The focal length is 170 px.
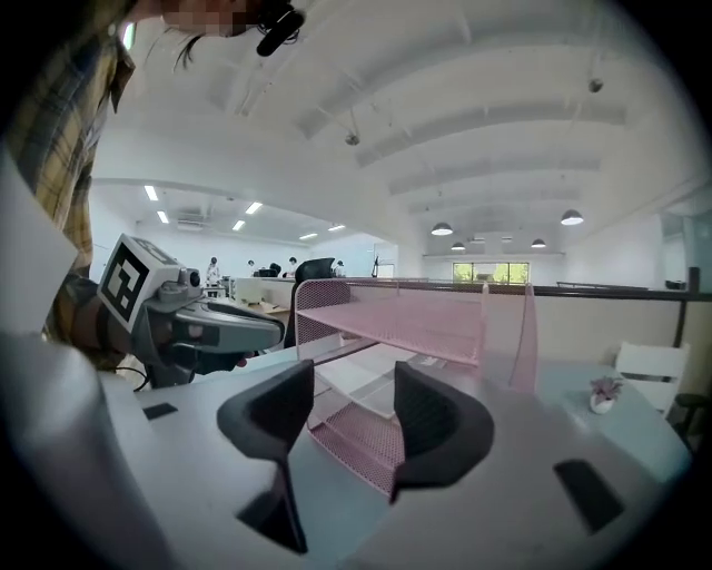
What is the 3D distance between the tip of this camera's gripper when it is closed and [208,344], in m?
0.125

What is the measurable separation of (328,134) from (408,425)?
3.634 metres

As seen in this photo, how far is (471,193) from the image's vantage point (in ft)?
11.829

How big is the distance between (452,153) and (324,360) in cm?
424.5

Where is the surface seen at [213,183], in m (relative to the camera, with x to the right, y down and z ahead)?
(-2.171, -1.470, 1.866)

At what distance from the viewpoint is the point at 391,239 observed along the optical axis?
5.109 metres

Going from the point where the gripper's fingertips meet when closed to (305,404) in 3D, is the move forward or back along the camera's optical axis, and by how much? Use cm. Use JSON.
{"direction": "back", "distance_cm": 3.0}

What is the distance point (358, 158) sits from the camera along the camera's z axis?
322.8 centimetres

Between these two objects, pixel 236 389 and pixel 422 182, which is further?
pixel 422 182

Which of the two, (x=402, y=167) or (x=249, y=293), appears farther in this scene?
(x=402, y=167)

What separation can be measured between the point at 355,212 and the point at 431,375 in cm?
420.9

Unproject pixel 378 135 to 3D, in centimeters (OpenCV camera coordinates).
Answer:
(41.7, -272.7, 257.0)

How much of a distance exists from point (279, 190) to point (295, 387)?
3.338 meters

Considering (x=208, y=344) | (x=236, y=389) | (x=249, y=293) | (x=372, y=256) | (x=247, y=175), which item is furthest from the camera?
(x=372, y=256)

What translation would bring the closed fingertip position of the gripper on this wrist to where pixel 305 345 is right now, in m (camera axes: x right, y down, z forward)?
(-0.073, 0.050, 0.141)

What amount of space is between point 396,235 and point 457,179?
239.3 centimetres

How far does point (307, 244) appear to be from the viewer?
588.6 centimetres

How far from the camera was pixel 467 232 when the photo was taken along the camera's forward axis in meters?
5.075

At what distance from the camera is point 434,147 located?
8.909ft

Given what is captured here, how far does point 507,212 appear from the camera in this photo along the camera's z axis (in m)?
3.687

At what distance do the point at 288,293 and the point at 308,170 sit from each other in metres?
2.588

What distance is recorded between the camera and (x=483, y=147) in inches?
91.79

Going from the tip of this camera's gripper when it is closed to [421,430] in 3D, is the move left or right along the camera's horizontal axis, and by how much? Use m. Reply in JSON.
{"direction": "right", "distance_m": 0.039}

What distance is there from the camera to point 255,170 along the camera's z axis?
221.1 centimetres

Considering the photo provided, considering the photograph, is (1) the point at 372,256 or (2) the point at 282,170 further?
(1) the point at 372,256

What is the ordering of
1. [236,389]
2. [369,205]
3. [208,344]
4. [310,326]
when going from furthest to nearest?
[369,205], [310,326], [208,344], [236,389]

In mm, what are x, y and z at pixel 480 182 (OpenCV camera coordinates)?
(2983, -2376, 3180)
